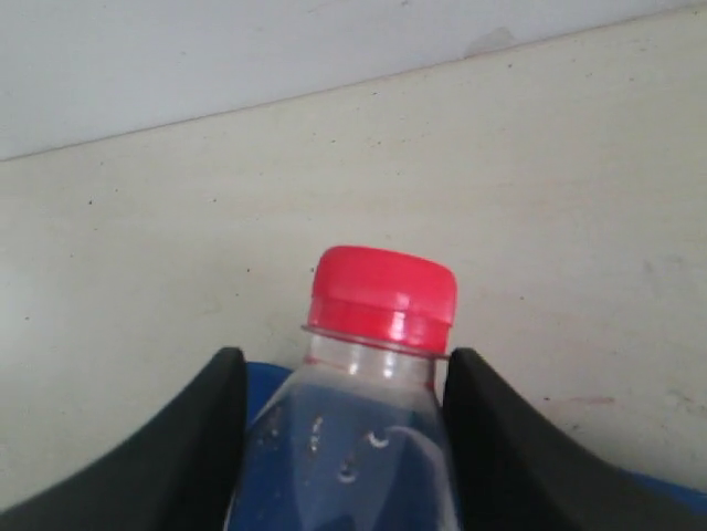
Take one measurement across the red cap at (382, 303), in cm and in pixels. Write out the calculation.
Actual size ≈ 1.6 cm
Endpoints: (375, 343), (393, 251)
Size in the image = sqrt((393 - 375)^2 + (343 - 251)^2) = 94 px
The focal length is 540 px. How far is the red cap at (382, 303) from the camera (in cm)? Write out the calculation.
Distance = focal length * actual size / size in the image = 540 * 1.6 / 94 = 9.2 cm
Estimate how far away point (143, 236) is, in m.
0.309
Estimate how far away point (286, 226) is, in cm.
22.8
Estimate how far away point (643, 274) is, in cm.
13.4
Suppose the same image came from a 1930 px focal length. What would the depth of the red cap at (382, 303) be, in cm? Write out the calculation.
Distance = focal length * actual size / size in the image = 1930 * 1.6 / 94 = 32.9 cm
